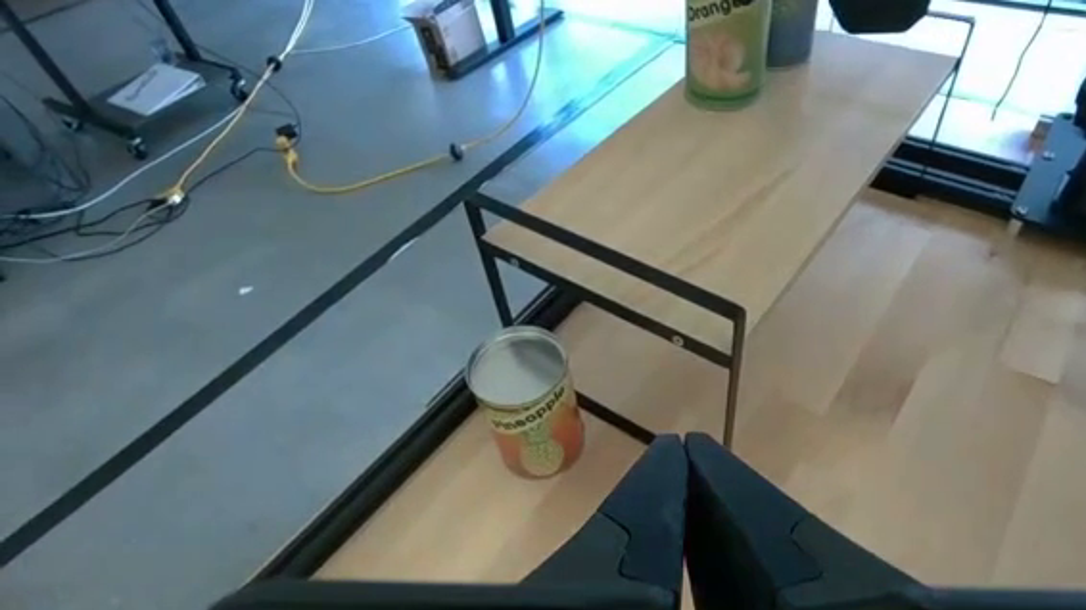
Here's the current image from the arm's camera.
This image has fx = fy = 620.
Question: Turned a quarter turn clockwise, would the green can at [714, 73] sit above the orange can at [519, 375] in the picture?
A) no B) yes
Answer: A)

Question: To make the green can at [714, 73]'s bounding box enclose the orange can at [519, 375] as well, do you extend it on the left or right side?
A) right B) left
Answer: B)

